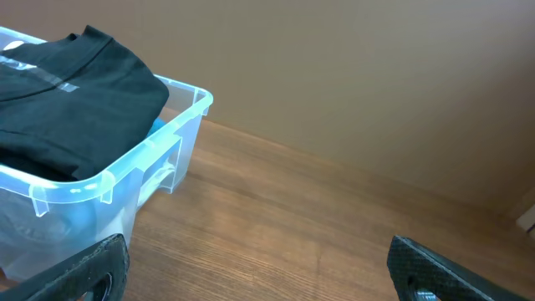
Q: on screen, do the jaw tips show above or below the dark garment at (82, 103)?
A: below
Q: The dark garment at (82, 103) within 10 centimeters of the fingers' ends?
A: no
